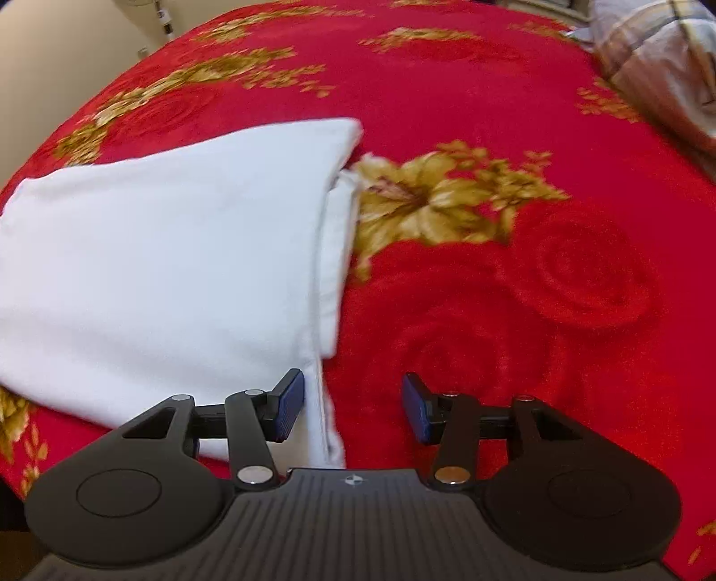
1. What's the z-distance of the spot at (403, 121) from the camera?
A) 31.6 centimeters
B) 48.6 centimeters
A
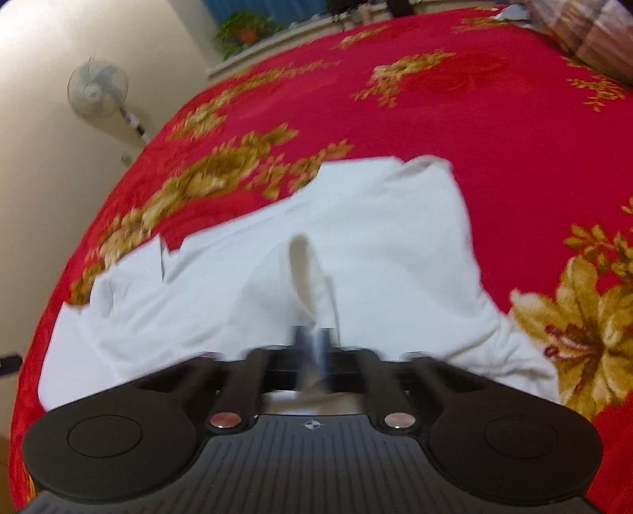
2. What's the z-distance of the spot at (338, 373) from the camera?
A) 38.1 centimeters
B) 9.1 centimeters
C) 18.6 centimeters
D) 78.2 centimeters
B
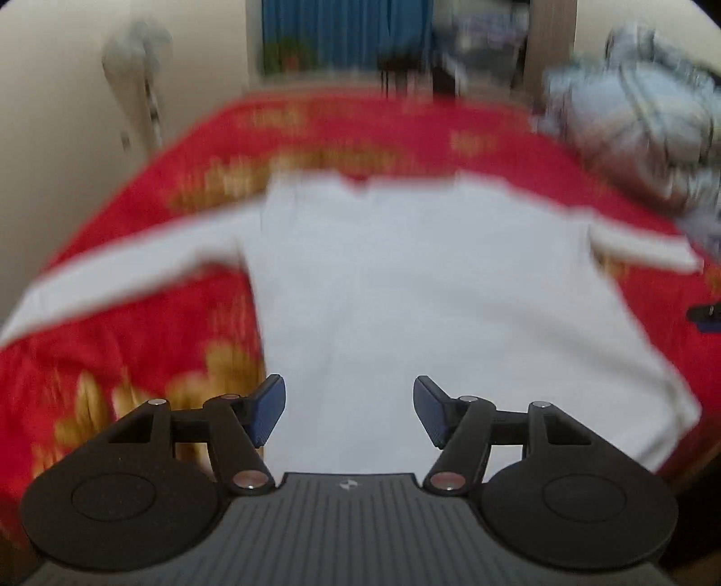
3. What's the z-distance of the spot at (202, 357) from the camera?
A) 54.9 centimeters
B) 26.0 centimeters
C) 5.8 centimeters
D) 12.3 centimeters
B
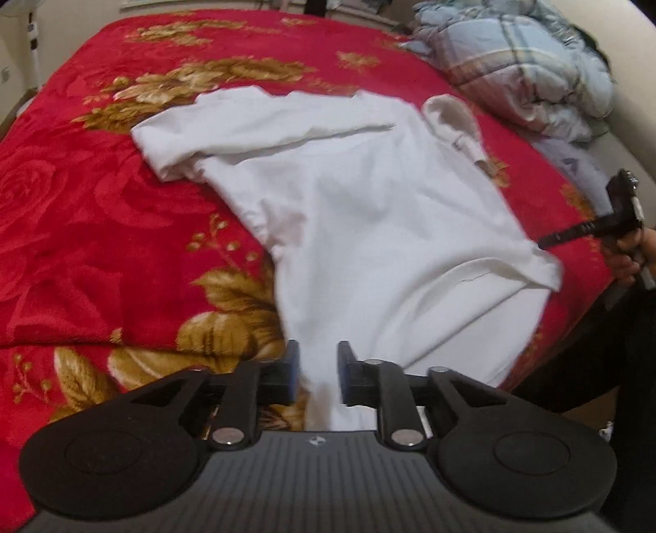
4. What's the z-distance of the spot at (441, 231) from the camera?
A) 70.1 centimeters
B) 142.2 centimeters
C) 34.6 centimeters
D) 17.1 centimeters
C
